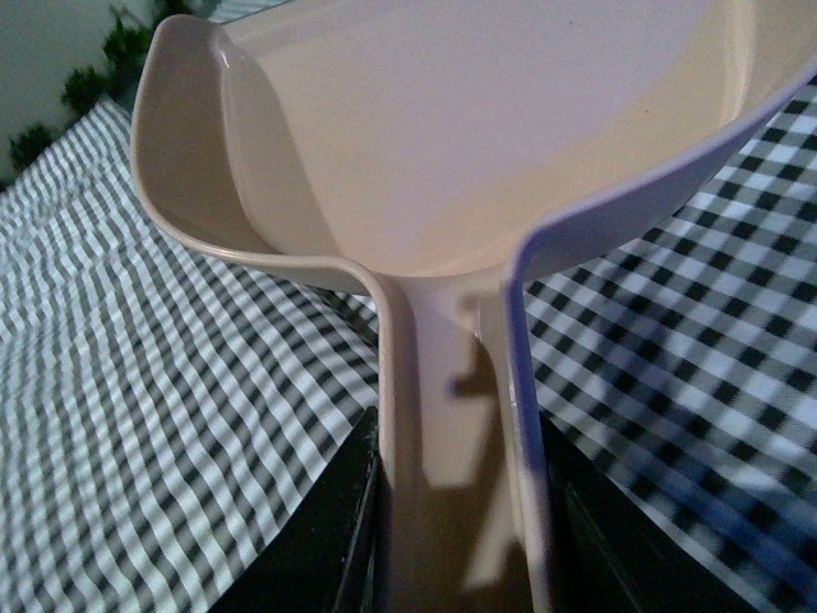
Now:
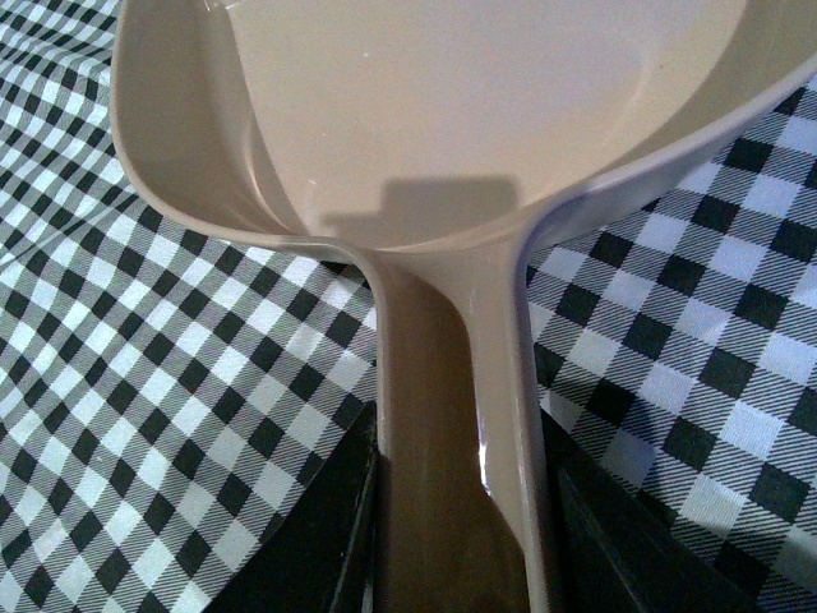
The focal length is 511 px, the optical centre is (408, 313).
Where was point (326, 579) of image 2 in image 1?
on the gripper
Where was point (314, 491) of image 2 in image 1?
on the gripper
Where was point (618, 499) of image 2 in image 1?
on the gripper
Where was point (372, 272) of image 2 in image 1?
moved
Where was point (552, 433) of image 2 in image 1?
on the gripper
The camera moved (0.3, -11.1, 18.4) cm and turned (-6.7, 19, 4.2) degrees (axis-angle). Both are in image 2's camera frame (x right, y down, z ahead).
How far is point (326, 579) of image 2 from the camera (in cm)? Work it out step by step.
Same point in image 1: it moves with the camera, so can't triangulate
Depth ~ 6.0 cm
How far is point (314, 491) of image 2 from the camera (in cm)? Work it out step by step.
Same point in image 1: it moves with the camera, so can't triangulate
Depth ~ 7.4 cm
